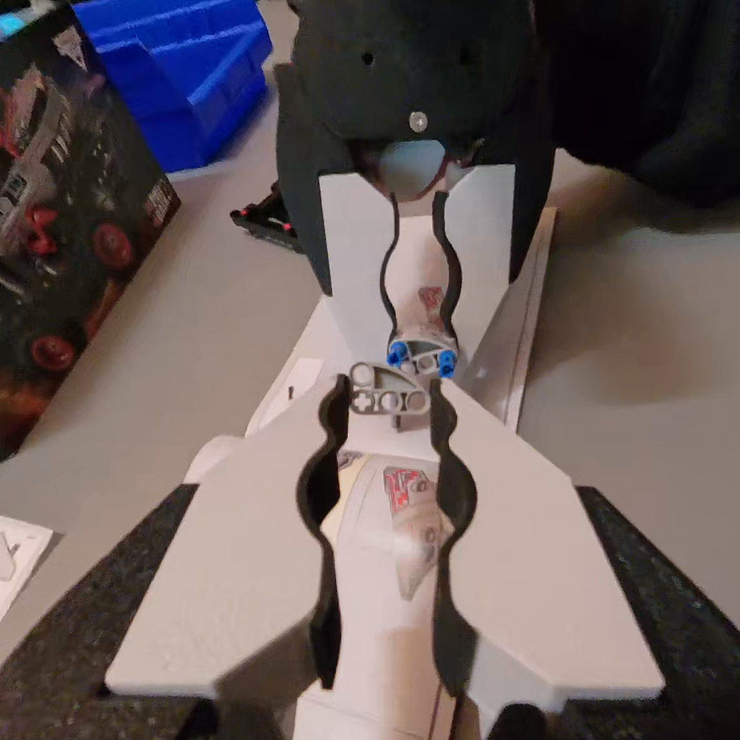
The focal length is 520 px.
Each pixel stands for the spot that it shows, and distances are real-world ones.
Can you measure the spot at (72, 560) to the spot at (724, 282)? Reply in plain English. Just about 33.2cm.
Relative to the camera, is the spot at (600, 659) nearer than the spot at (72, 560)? Yes
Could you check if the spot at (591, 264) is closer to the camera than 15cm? No
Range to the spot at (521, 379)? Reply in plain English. Close to 24.1cm.
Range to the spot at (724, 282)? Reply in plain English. The depth is 25.2cm.
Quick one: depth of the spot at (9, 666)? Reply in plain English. Approximately 6.2cm.
